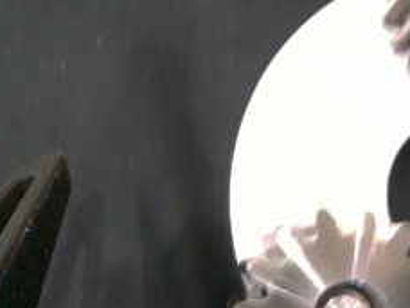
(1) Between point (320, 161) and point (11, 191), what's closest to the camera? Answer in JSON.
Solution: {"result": "point (11, 191)"}
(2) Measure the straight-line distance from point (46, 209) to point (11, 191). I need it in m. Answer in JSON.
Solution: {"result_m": 0.007}
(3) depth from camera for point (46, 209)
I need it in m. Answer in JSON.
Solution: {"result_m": 0.108}
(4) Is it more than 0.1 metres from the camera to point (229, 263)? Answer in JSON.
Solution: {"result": true}
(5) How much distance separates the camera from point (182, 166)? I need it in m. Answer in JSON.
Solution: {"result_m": 0.171}
